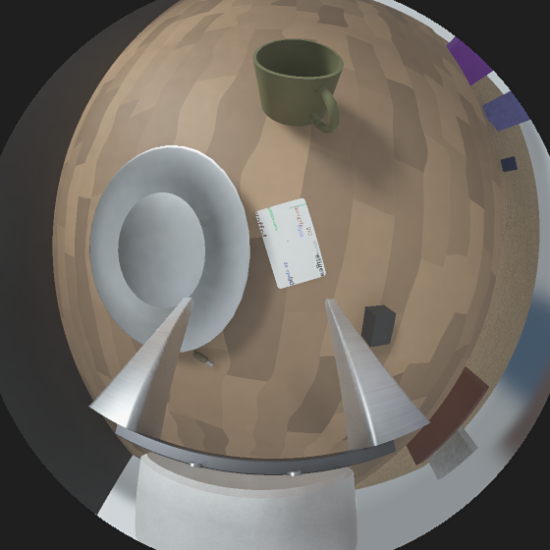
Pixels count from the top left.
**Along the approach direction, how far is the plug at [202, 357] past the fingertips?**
About 24 millimetres.

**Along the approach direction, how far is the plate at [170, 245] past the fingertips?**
About 92 millimetres.

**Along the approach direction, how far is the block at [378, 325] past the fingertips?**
About 23 millimetres.

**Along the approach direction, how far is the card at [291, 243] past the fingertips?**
About 89 millimetres.

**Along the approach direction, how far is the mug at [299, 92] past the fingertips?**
About 98 millimetres.

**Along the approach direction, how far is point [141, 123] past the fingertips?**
About 186 millimetres.

